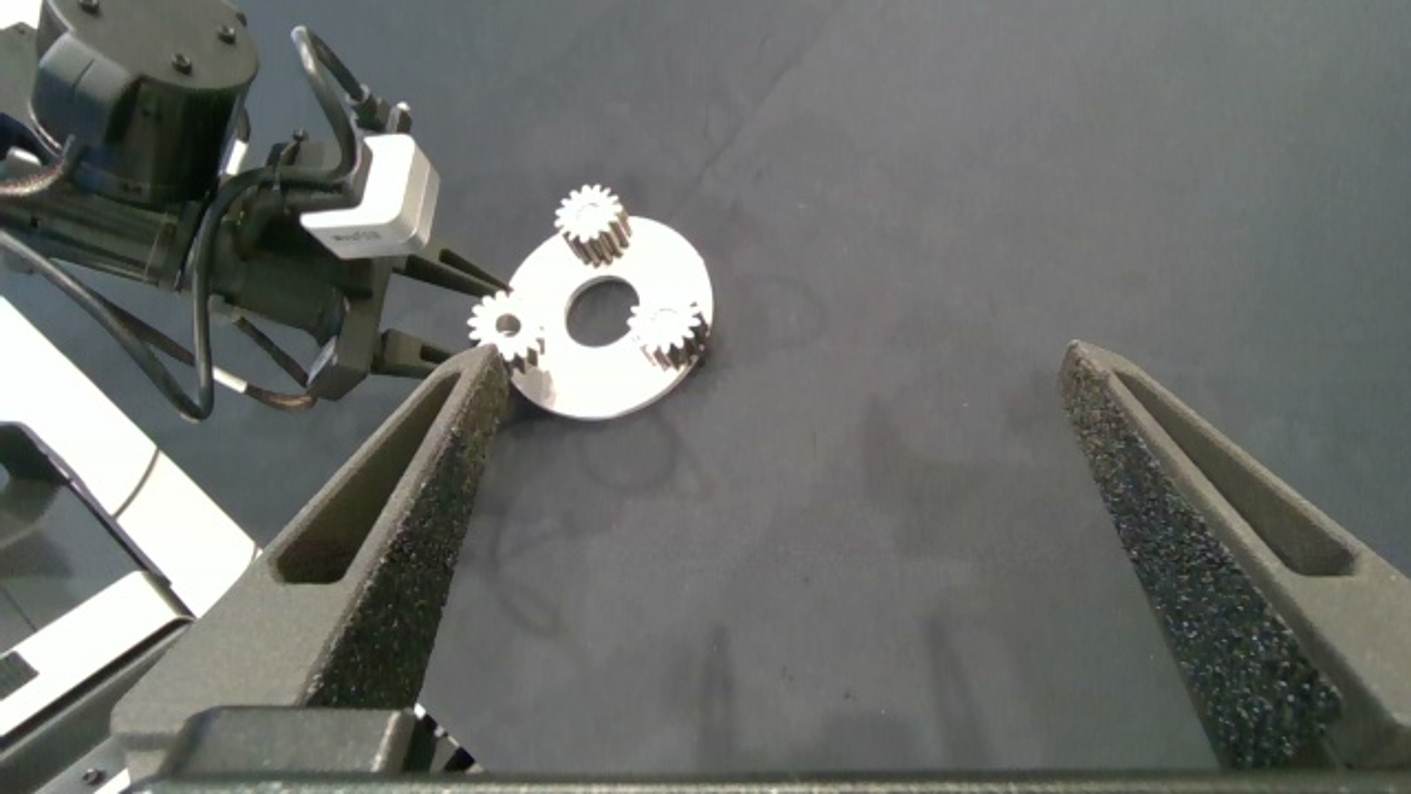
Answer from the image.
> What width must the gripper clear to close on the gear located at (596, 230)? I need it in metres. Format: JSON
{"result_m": 0.047}
